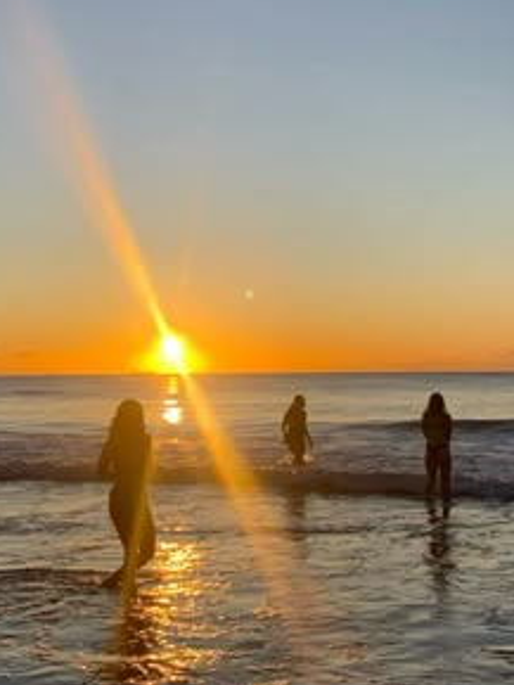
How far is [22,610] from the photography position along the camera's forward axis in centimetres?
1242

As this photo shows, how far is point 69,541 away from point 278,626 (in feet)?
25.4

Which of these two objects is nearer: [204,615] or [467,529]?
[204,615]

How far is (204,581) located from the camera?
14700mm

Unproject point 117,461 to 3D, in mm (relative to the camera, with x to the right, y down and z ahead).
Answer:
(-1824, 1553, 14401)

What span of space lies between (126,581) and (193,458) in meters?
25.7

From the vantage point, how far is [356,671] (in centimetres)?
978

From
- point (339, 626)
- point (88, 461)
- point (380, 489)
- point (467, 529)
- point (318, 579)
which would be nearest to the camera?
point (339, 626)

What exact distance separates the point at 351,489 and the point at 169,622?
1785 centimetres

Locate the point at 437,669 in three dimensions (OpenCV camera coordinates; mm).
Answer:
(1579, 2887, 9886)

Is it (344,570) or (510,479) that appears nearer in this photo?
(344,570)

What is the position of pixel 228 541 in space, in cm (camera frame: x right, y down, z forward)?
(-49, 340, 1890)

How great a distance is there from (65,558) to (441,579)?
18.4 feet

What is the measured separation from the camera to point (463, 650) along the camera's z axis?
10.6 metres

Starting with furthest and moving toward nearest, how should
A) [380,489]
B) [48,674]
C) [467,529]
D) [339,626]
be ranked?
[380,489] → [467,529] → [339,626] → [48,674]

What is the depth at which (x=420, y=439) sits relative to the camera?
170 ft

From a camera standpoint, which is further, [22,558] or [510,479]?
[510,479]

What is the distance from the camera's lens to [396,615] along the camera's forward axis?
487 inches

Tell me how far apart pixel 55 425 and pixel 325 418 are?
19.3 meters

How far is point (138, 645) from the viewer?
10.8 meters

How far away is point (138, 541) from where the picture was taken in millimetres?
14181

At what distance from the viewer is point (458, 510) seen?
24.2 metres

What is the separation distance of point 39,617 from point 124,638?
145 cm
